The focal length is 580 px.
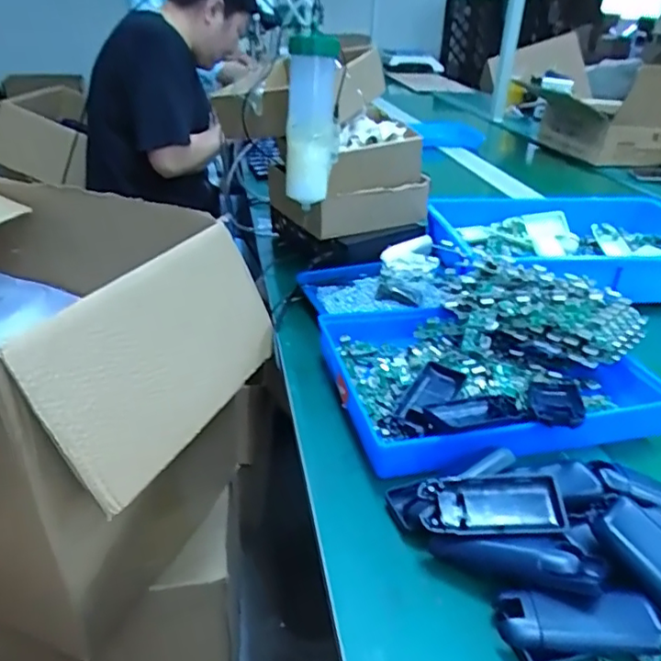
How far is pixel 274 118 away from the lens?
91.9cm

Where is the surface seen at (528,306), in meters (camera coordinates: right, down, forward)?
(0.217, -0.027, 0.638)

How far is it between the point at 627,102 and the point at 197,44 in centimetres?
124.2

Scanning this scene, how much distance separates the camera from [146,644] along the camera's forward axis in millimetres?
823

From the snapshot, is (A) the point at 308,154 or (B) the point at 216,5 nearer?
(A) the point at 308,154

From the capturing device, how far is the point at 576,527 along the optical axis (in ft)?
1.467

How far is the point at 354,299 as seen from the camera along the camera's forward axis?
85.7 centimetres

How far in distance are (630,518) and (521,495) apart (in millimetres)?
76

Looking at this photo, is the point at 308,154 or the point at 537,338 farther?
the point at 308,154

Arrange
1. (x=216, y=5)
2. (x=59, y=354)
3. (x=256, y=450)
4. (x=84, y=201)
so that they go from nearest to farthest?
(x=59, y=354) < (x=84, y=201) < (x=256, y=450) < (x=216, y=5)

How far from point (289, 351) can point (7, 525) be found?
14.12 inches

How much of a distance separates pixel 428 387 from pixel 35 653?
641 millimetres

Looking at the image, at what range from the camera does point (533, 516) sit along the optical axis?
1.471 ft

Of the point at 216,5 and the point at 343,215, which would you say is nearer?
the point at 343,215

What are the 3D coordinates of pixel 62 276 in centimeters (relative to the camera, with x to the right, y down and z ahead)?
(-47.1, -9.4, 102.5)

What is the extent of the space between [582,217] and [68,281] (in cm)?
94.0

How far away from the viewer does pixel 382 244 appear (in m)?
0.914

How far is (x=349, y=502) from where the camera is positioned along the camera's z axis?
1.651 ft

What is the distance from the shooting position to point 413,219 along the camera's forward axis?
1000 mm

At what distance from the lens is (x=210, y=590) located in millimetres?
783

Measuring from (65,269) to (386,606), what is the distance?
826 mm

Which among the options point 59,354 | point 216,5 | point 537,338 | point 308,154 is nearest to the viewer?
point 59,354

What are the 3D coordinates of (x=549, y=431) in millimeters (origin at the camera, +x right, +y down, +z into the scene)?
(202, 93, 537)
